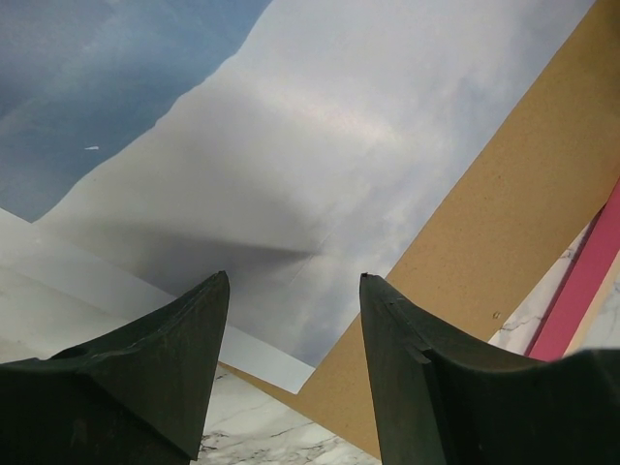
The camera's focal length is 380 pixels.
Straight-line range from the fingertips to the brown backing board at pixel (545, 173): one hundred sixty-six millimetres.
